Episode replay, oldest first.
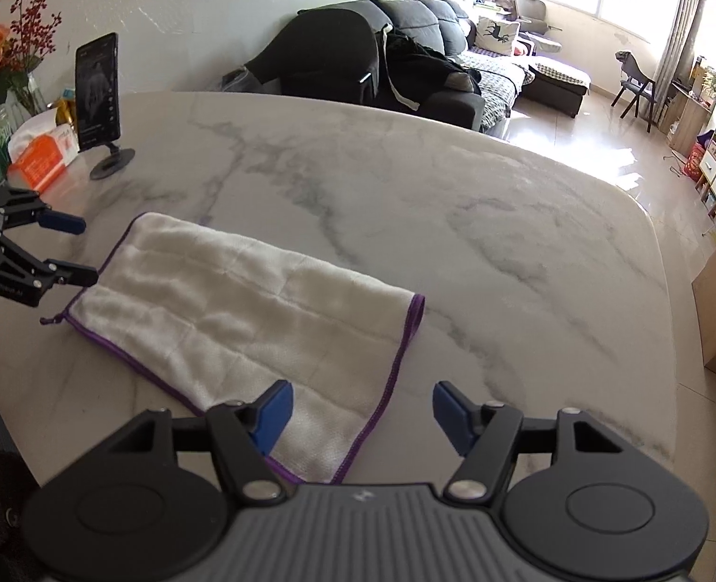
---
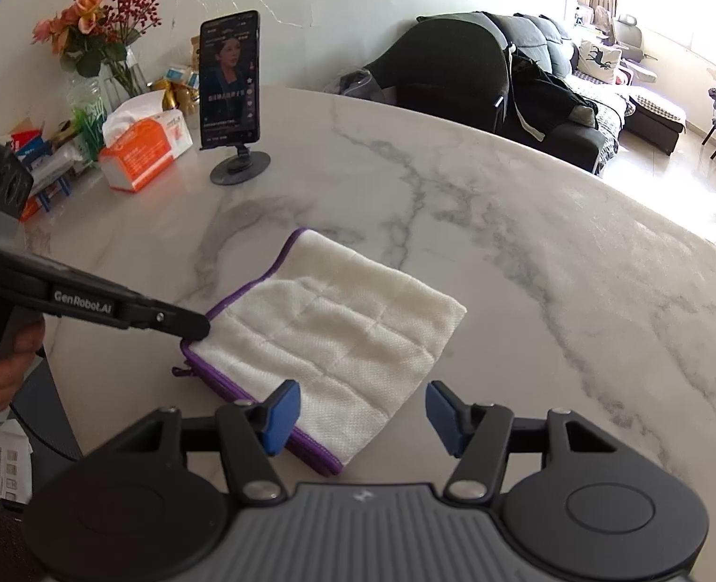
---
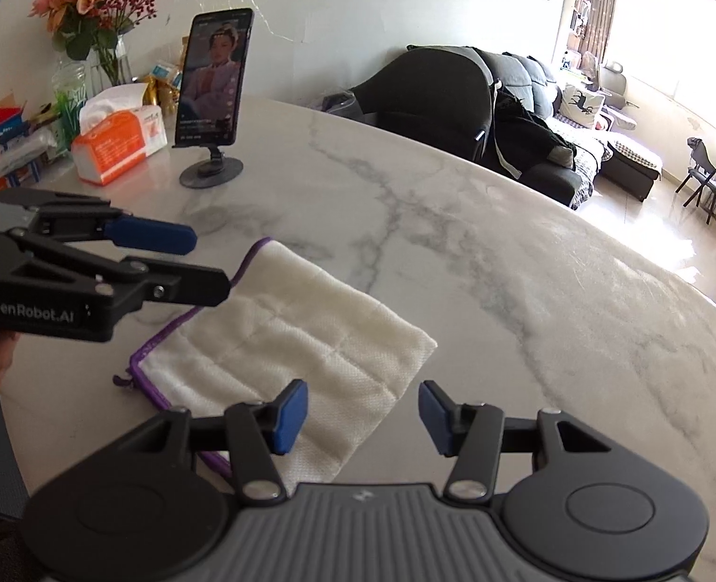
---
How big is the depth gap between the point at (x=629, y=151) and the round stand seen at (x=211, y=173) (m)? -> 1.744 m
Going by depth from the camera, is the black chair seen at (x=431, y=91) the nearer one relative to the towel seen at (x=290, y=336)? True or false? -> false
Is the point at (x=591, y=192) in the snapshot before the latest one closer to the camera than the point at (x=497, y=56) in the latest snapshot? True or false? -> true
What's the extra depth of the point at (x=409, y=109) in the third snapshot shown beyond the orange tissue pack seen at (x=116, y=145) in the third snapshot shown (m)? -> 0.651 m
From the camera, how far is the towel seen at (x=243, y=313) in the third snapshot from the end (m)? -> 0.238 m
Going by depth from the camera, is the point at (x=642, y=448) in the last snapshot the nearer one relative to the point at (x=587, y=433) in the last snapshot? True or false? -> false
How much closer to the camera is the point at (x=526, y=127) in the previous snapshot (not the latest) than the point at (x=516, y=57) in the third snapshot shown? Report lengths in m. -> 0.896 m
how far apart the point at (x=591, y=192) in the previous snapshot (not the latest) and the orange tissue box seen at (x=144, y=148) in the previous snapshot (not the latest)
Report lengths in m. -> 0.605 m
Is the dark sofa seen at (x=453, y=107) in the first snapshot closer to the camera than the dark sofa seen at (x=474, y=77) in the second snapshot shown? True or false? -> false
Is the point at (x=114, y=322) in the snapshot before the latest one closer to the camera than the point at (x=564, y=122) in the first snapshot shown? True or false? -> true
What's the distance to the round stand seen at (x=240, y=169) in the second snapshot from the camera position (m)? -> 0.418 m
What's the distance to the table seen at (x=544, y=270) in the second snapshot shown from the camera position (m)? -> 0.275 m
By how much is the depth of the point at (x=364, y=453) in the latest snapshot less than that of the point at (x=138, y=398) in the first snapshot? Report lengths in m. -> 0.031 m
